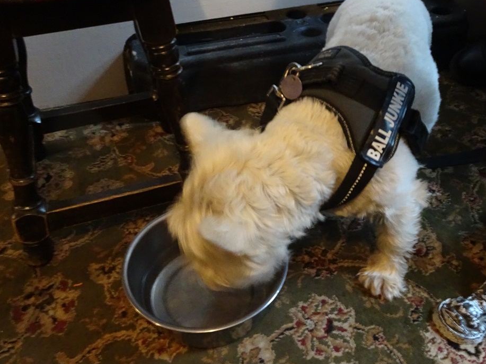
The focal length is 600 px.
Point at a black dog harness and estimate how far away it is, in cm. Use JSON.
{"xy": [354, 110], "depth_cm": 69.8}
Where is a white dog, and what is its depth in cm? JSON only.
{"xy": [310, 158], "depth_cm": 68.1}
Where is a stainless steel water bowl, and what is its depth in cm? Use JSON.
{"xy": [188, 293], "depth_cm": 85.1}
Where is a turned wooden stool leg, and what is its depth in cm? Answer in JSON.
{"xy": [12, 132], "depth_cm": 75.5}
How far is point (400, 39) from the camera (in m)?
0.83
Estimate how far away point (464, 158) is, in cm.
104.4
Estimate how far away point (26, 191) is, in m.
0.82
